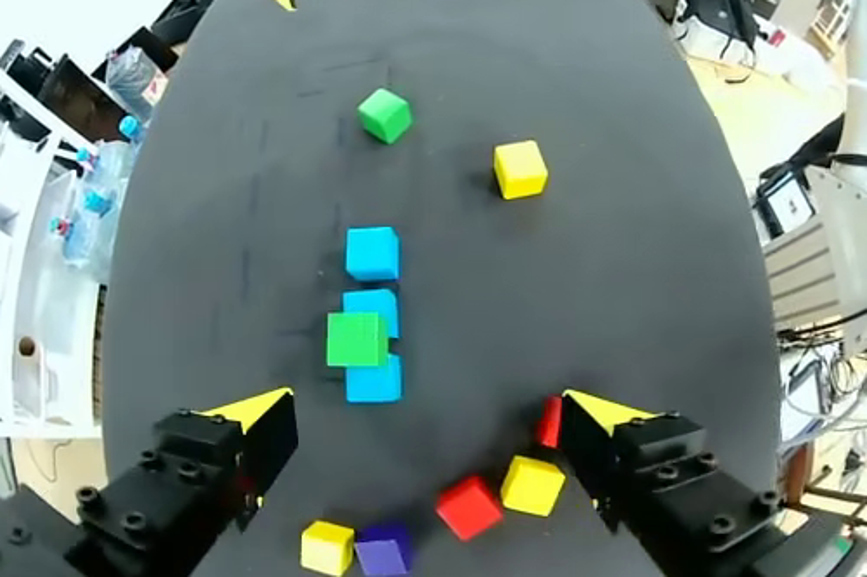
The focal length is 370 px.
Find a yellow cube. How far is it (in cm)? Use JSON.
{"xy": [519, 163], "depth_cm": 24.6}
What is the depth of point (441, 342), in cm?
24.8
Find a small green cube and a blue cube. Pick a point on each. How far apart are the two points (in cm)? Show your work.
Small green cube: pixel (358, 333), depth ≈ 19.6 cm
Blue cube: pixel (371, 246), depth ≈ 24.2 cm
Offset in the image plane ≈ 5.0 cm
Depth offset = 24.2 - 19.6 = 4.6 cm
Total distance = sqrt(offset in the image plane^2 + depth offset^2) = sqrt(5.0^2 + 4.6^2) = 6.8 cm
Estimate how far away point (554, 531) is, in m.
0.197
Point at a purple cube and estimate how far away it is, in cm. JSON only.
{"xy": [384, 557], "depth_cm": 18.0}
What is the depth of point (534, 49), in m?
0.317
